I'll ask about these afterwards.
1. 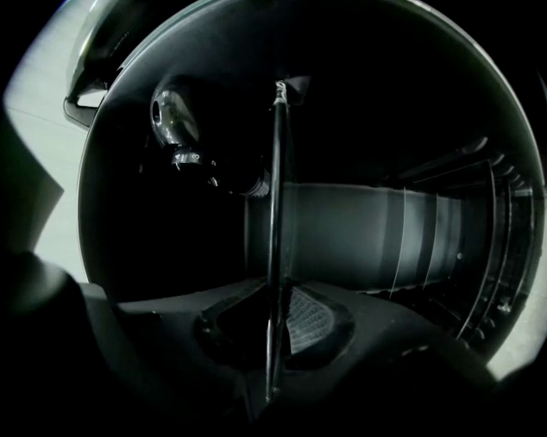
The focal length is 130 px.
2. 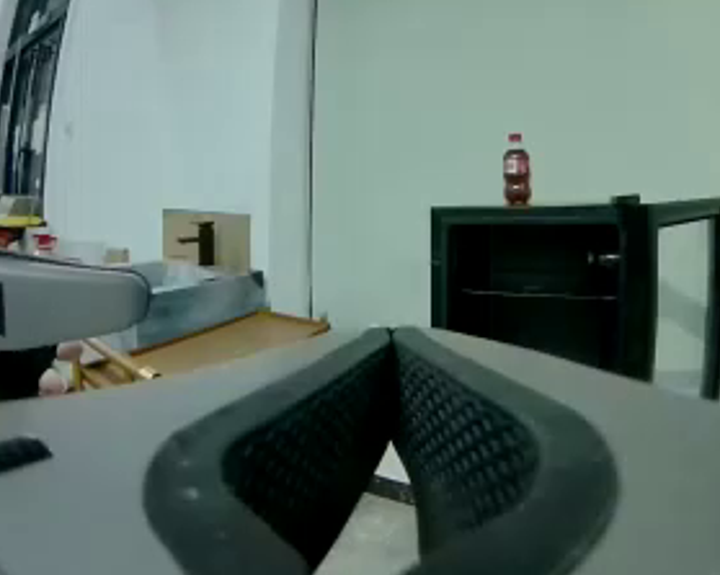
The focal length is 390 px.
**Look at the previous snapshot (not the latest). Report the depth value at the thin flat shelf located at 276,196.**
That's 8.3 centimeters.

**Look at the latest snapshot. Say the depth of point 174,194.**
It's 171.6 centimeters away.

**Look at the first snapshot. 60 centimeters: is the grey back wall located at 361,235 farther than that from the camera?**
no

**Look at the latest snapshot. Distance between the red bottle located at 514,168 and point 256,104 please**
About 106.5 centimeters, straight-line.

